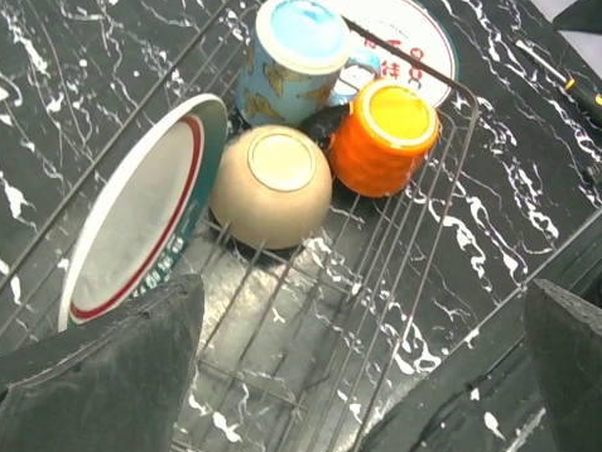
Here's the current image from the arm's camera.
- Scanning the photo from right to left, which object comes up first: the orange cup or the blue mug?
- the orange cup
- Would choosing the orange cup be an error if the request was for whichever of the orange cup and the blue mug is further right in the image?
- no
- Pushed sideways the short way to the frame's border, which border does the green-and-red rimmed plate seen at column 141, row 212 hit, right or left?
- left
